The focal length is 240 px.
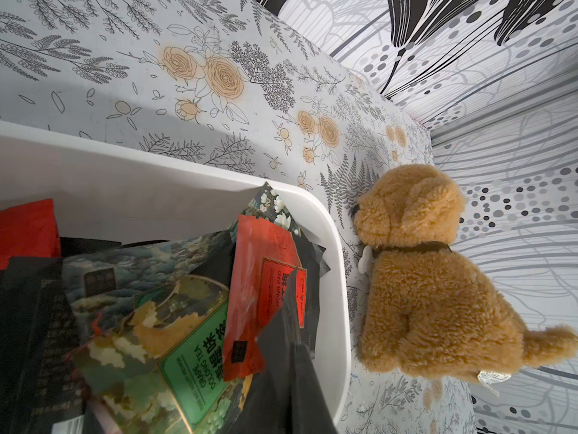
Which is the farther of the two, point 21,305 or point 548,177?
point 548,177

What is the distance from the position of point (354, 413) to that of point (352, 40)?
444 millimetres

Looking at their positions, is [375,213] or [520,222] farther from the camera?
[520,222]

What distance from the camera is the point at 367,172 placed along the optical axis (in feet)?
1.248

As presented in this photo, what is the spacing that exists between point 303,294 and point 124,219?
4.90 inches

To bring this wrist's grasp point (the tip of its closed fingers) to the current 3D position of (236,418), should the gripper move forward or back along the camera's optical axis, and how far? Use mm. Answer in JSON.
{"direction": "back", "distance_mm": 35}

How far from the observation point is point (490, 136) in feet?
1.893

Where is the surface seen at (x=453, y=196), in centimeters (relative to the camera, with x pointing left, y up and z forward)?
(-16.9, 1.9, 25.5)

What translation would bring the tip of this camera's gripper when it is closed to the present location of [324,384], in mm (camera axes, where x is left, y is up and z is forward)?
(-30, -72, 97)

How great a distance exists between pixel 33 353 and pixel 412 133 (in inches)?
23.83

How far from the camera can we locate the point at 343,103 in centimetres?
36.8

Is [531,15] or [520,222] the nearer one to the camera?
[531,15]

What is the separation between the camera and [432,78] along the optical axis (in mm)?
441

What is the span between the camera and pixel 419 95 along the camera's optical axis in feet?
1.566

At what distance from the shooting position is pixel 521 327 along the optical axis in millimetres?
240

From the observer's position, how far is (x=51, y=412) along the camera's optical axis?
0.085 meters

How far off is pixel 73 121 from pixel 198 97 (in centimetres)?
9.4

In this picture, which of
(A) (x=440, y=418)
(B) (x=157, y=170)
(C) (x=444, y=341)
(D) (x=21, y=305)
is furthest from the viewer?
(A) (x=440, y=418)

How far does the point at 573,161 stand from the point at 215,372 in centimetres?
70.0

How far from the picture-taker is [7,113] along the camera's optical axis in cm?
13.6

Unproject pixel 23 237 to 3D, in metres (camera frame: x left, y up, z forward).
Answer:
(0.121, -0.009, 0.109)

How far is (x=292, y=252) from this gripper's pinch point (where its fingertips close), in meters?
0.065

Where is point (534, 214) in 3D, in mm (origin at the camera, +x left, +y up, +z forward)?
(-497, 5, 504)

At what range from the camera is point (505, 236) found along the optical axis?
533 millimetres

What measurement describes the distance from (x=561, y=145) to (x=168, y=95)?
0.696 m

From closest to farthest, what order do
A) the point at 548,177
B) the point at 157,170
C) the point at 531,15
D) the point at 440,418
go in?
the point at 157,170 < the point at 531,15 < the point at 440,418 < the point at 548,177

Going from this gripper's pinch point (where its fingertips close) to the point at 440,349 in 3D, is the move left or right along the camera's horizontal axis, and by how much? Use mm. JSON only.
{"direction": "right", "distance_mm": 148}
